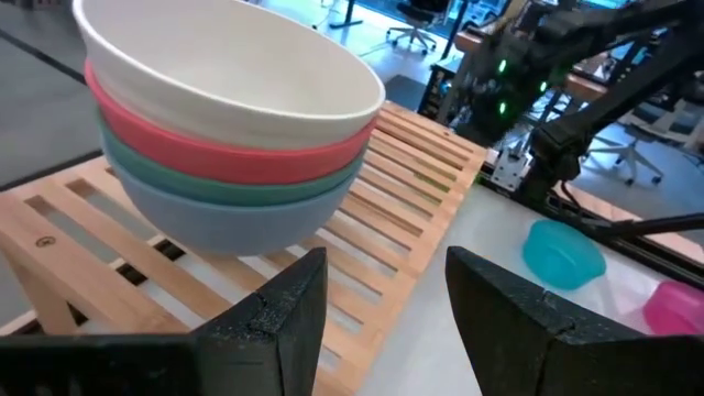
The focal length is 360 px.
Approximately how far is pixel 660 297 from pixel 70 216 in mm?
778

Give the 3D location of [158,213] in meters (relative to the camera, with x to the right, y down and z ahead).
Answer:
(-0.101, 0.006, 0.182)

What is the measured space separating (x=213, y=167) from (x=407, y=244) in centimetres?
18.2

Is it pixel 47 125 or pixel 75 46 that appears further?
pixel 75 46

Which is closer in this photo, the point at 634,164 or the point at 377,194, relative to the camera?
the point at 377,194

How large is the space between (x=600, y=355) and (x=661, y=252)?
868 mm

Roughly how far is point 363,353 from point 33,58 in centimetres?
261.1

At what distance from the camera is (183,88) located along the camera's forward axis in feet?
0.444

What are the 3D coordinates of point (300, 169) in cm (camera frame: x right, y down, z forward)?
(-2.6, -1.5, 17.1)

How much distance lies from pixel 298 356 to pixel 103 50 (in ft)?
0.466

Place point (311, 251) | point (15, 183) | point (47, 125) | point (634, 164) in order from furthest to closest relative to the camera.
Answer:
point (634, 164), point (47, 125), point (15, 183), point (311, 251)

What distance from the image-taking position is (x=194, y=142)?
14.9 centimetres

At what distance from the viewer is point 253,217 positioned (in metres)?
0.179

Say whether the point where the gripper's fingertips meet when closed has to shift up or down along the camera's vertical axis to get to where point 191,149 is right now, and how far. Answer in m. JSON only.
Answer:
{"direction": "up", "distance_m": 0.041}

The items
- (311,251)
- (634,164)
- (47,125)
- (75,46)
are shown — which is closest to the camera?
(311,251)

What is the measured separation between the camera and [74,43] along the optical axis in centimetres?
210.1

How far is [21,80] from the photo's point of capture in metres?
1.737

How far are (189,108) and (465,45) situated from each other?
215.5cm

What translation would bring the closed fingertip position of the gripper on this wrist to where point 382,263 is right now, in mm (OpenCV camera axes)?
(11, 29, 168)

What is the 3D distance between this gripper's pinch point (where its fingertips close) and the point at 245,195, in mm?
88

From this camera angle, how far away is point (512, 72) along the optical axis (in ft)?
1.672

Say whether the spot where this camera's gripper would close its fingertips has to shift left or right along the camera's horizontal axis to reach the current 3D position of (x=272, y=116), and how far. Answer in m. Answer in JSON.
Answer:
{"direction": "left", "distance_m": 0.044}

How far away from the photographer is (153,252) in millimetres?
230

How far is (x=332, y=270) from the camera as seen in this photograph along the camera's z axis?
0.863 feet

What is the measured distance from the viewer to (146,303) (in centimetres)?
20.1

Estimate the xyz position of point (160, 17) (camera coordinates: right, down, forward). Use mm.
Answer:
(-116, -110, 209)

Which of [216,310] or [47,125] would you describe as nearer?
[216,310]
